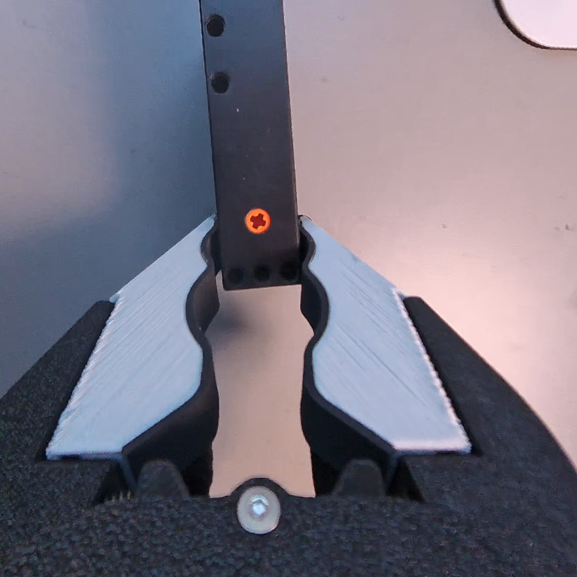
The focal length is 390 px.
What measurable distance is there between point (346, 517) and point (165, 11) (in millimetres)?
185

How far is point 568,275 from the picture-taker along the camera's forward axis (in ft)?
0.660

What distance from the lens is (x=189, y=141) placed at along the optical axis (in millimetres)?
160

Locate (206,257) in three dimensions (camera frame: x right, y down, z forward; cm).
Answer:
(-2.4, -1.0, 11.0)

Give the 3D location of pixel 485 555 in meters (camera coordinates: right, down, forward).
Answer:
(0.024, 0.032, 0.052)

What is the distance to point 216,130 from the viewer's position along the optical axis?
0.110 m

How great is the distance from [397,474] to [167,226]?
0.131 metres

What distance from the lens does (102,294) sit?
0.161 metres

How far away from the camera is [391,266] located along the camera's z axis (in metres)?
0.184

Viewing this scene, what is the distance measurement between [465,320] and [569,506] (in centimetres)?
14.0

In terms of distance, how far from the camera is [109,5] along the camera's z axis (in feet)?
0.480

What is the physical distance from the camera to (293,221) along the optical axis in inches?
4.54

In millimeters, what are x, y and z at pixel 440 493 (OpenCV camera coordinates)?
(22, 30, 61)

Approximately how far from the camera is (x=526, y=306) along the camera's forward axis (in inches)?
7.83

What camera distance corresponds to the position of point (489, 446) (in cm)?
6.8
